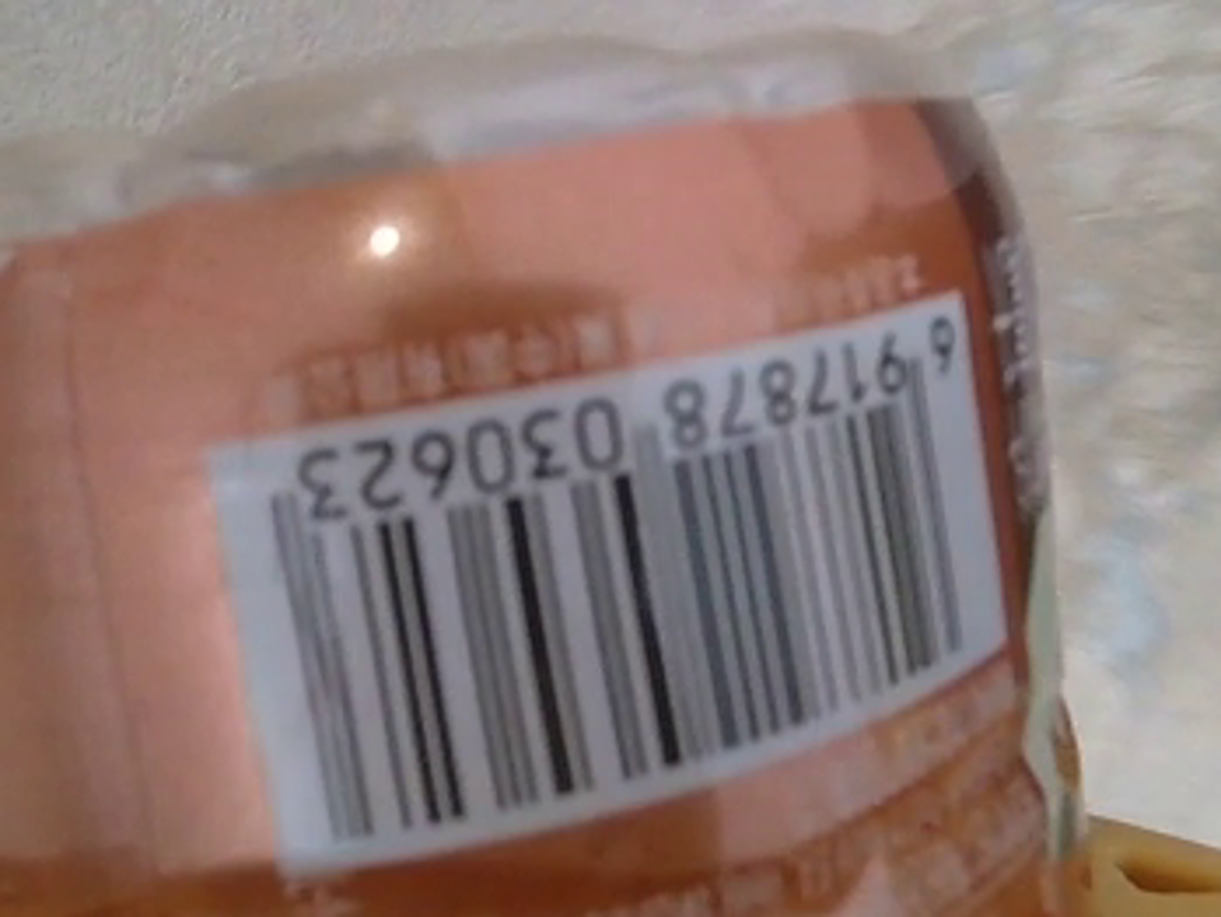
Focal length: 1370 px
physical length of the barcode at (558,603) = 1.3 inches.
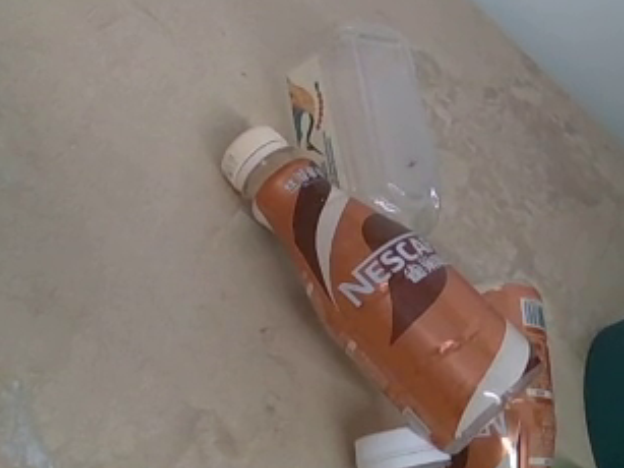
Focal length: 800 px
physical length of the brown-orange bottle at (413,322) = 6.5 inches.
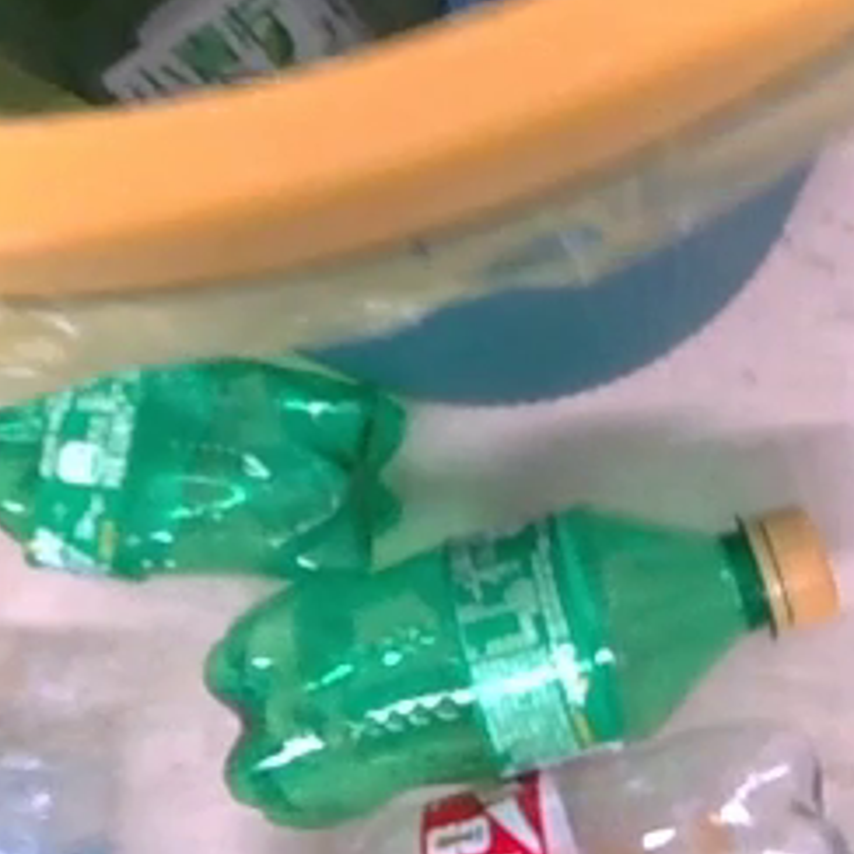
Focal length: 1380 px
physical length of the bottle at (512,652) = 6.0 inches.
